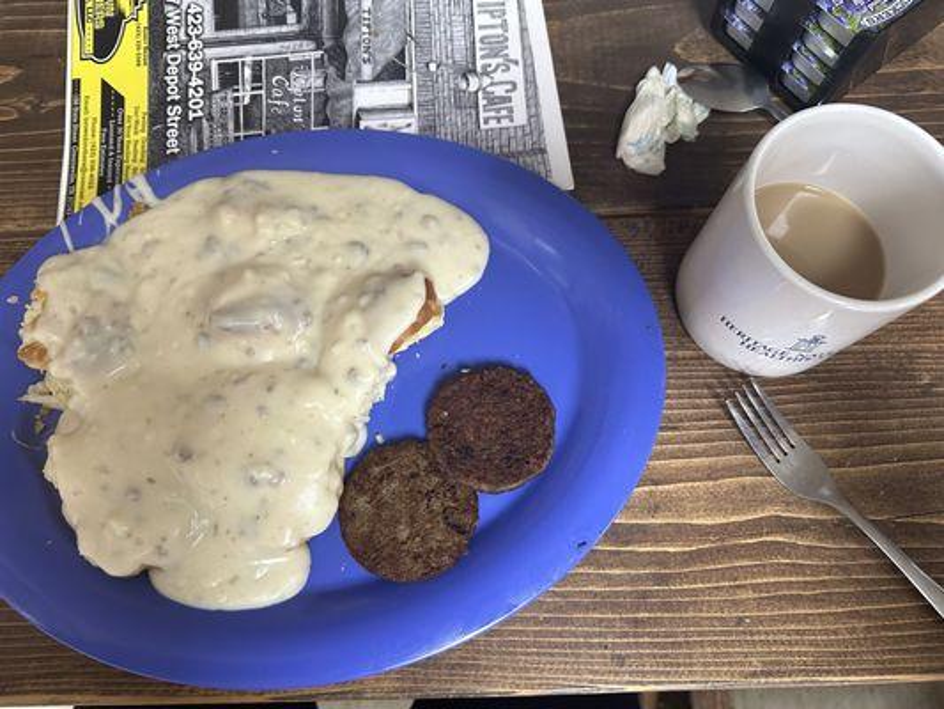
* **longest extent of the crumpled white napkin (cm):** 5.2
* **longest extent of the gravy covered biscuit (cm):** 20.6
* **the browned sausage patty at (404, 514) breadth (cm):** 5.9
